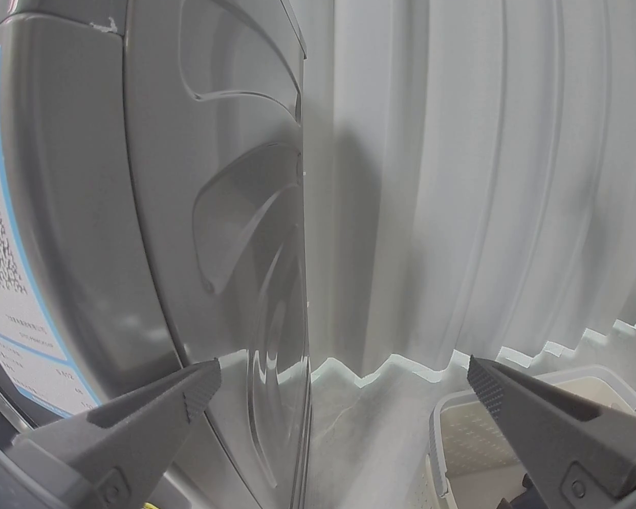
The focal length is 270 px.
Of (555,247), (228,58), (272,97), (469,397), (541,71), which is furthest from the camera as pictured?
(555,247)

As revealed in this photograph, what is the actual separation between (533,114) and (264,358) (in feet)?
2.40

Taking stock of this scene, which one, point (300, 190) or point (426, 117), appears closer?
point (300, 190)

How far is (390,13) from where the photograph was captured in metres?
0.38

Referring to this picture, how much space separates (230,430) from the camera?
129 millimetres

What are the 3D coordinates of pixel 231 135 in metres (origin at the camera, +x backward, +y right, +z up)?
(-0.124, -0.045, 0.059)

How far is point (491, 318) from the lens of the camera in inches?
27.16

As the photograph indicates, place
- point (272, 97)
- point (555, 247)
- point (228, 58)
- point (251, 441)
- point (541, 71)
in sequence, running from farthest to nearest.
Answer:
point (555, 247) > point (541, 71) > point (272, 97) > point (251, 441) > point (228, 58)

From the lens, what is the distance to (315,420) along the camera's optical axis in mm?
665

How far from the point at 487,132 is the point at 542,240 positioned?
406 millimetres

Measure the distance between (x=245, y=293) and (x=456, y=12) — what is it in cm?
69.6

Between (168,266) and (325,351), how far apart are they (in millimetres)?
761

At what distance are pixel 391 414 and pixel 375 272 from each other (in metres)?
0.41

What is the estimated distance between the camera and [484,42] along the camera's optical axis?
39.2 centimetres

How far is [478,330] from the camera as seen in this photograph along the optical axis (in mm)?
732

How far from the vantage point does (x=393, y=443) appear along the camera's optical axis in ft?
1.91

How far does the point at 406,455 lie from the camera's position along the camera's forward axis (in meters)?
0.55

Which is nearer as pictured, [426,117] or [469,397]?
[469,397]

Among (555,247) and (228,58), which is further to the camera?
(555,247)

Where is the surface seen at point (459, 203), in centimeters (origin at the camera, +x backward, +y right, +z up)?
(-56.4, 32.9, 11.5)

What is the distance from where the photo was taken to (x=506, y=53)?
16.37 inches

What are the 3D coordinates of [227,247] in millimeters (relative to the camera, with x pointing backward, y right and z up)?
(-130, -45, 3)

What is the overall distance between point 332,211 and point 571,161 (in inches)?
26.70
